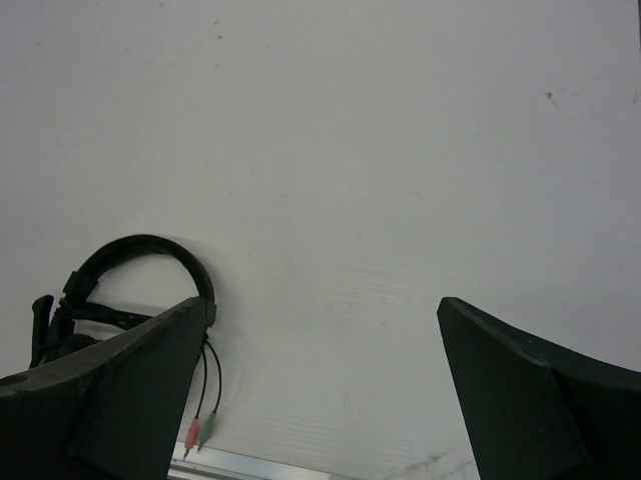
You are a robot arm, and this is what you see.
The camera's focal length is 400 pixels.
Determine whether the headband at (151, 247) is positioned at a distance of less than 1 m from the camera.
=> yes
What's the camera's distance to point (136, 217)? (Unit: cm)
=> Roughly 45.7 cm.
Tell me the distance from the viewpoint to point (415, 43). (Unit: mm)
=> About 498 mm from the camera.
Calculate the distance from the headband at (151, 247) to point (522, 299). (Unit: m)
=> Straight line: 0.399 m.
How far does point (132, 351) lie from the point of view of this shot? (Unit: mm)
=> I'd estimate 92 mm.
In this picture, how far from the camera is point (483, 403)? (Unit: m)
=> I'd estimate 0.107 m.
